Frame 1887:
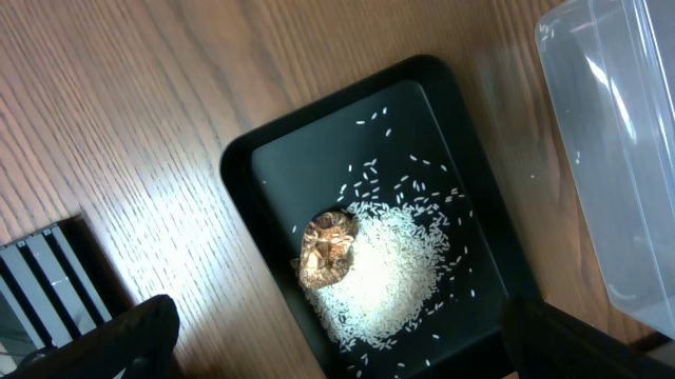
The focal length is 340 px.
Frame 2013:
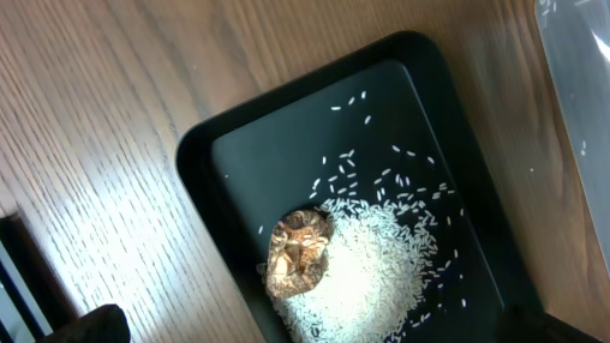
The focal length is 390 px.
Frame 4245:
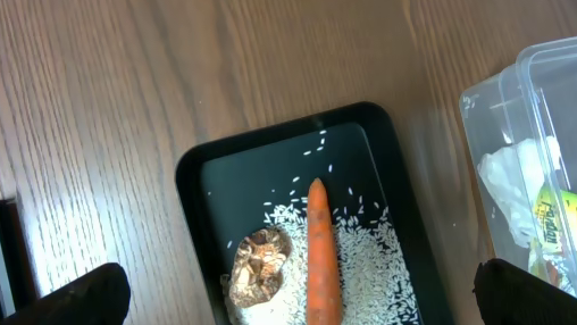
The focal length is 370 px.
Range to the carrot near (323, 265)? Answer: 313mm.
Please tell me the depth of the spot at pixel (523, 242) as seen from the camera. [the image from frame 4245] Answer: 334mm.
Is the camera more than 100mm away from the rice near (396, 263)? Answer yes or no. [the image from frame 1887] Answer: Yes.
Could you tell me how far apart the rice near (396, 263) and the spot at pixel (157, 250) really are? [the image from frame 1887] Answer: 203mm.
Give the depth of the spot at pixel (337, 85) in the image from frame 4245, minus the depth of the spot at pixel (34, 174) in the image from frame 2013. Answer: 77mm.
